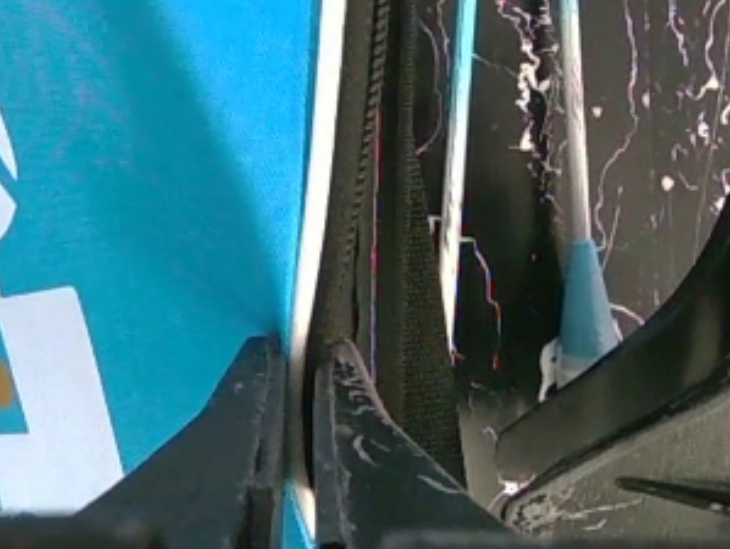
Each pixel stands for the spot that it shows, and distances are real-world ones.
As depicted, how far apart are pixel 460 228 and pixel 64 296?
0.198 metres

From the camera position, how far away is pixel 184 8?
0.463 feet

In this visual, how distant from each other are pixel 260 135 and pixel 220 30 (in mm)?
17

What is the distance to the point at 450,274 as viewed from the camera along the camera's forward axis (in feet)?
1.143

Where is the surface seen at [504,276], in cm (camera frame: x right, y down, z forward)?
(5.2, 0.1, 36.2)

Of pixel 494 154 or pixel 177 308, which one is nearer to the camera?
pixel 177 308

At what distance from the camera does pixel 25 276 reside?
7.01 inches

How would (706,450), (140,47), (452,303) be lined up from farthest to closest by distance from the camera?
(452,303), (706,450), (140,47)

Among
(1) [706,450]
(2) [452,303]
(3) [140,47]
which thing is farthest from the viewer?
(2) [452,303]

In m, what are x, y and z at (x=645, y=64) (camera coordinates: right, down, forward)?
(0.113, -0.085, 0.388)

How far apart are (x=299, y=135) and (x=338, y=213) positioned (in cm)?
1.3

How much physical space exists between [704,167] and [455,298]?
137 millimetres

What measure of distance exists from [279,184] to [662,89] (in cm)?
29.3

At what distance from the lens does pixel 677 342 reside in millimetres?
316

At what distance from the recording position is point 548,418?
32.7cm

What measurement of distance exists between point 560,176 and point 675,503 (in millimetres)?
143

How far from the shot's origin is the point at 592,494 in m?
0.271

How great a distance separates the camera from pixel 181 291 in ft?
0.519

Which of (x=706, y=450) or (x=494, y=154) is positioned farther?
(x=494, y=154)

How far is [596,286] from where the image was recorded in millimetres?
364

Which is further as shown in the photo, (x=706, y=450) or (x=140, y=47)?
(x=706, y=450)

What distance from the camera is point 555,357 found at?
377 millimetres

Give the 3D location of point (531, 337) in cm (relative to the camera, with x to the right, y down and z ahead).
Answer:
(6.3, 2.4, 37.2)
